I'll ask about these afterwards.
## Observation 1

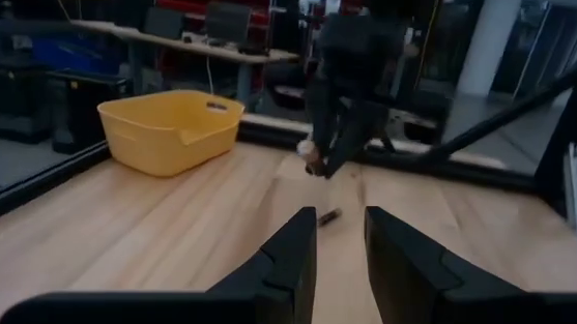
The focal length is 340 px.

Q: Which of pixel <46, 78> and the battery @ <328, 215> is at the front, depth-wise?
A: the battery @ <328, 215>
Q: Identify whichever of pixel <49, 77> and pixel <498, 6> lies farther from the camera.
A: pixel <498, 6>
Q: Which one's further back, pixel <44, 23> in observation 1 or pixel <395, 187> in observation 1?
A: pixel <44, 23> in observation 1
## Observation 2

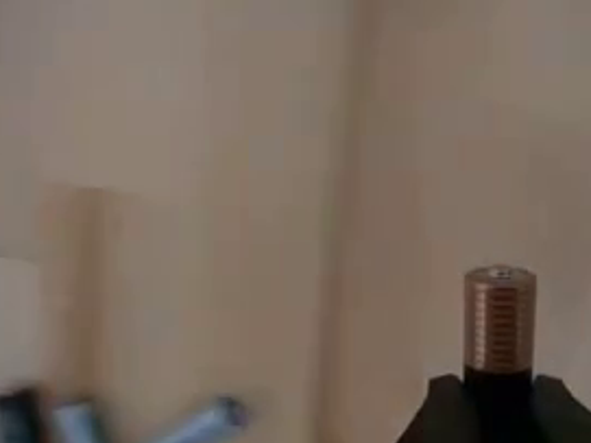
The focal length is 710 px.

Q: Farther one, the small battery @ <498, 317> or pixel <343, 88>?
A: pixel <343, 88>
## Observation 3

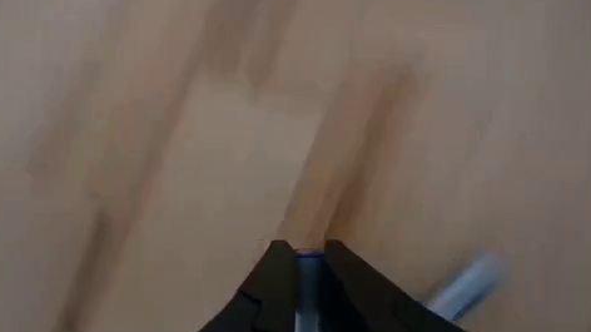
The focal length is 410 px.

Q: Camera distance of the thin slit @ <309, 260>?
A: 0.1 metres
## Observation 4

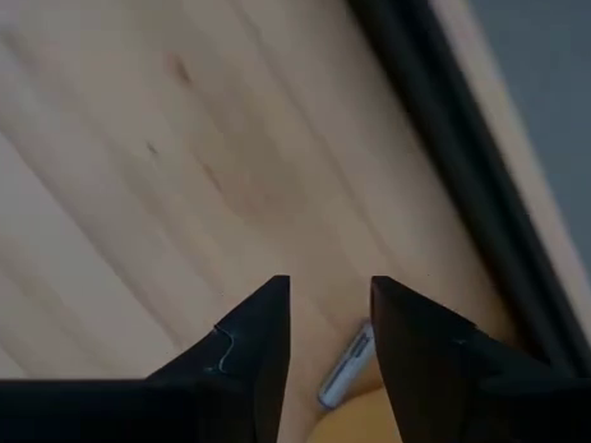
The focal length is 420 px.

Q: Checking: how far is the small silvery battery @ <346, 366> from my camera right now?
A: 0.2 metres
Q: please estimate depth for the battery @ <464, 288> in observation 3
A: 0.1 metres
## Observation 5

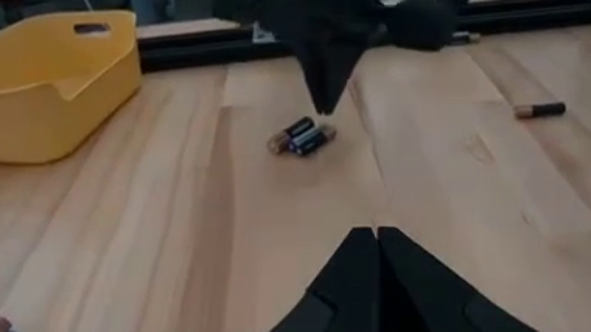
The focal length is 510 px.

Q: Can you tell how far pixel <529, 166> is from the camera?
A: 0.4 metres
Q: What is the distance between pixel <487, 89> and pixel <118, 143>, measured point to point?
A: 0.4 metres
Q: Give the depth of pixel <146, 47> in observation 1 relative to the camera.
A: 3.2 metres
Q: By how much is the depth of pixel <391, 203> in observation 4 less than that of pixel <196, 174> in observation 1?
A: 0.3 metres
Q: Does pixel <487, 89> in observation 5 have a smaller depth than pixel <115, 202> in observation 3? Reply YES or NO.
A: NO
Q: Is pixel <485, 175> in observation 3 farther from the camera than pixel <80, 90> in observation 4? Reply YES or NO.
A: NO
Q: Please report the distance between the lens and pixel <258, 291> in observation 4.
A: 0.1 metres
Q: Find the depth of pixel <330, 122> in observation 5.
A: 0.5 metres
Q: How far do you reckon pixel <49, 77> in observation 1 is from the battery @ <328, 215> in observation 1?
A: 2.5 metres
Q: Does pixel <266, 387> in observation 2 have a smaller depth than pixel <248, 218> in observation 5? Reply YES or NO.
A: YES
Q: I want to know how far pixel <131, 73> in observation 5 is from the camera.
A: 0.5 metres
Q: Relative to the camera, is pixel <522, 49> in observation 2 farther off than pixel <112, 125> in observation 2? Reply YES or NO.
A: NO
